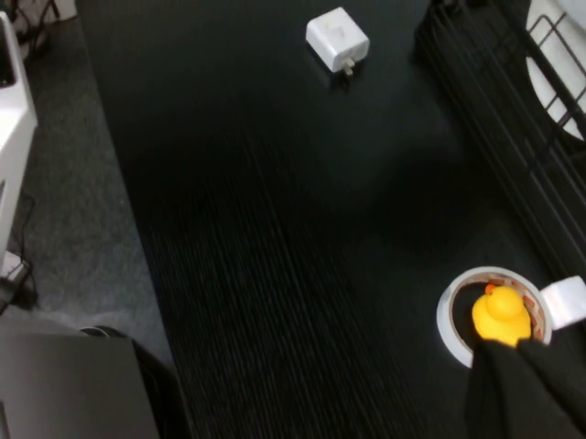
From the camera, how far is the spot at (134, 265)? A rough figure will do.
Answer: The depth is 151 cm.
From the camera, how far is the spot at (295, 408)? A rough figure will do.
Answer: The depth is 46 cm.
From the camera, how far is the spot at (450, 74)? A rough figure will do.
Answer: The depth is 61 cm.
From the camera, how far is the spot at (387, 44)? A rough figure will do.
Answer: The depth is 63 cm.
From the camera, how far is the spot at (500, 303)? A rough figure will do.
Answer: The depth is 47 cm.
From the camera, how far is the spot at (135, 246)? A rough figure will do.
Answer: The depth is 153 cm.
